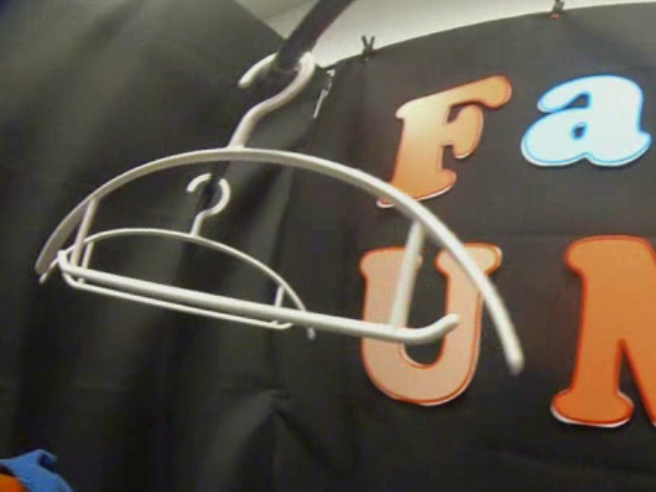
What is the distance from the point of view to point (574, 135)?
2.412 feet

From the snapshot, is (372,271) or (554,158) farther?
(372,271)

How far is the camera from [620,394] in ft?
1.760

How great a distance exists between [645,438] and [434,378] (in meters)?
0.415

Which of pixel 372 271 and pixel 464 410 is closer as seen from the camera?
pixel 464 410

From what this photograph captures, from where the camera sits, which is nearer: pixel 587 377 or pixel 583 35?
pixel 587 377

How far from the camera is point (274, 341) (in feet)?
3.996

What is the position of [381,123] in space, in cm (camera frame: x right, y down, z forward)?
(10.9, -34.5, 116.2)

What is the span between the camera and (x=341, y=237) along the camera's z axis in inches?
44.48

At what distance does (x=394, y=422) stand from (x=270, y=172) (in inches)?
31.91

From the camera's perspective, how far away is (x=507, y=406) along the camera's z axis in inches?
26.86

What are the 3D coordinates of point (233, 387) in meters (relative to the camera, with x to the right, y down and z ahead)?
(-0.260, 0.362, 1.113)

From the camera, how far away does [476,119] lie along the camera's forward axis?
921mm

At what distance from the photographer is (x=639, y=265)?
56.9 centimetres

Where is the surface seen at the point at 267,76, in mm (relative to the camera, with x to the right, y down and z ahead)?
(-60, -139, 333)

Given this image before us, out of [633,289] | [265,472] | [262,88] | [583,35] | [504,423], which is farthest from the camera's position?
[265,472]

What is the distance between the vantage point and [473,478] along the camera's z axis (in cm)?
68.6

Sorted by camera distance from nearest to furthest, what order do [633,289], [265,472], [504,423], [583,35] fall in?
1. [633,289]
2. [504,423]
3. [583,35]
4. [265,472]

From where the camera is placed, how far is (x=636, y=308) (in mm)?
553

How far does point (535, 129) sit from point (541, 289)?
35.8cm

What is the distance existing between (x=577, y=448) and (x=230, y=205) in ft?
3.332

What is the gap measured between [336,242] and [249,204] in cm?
29.2

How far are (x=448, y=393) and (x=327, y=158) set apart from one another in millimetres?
773
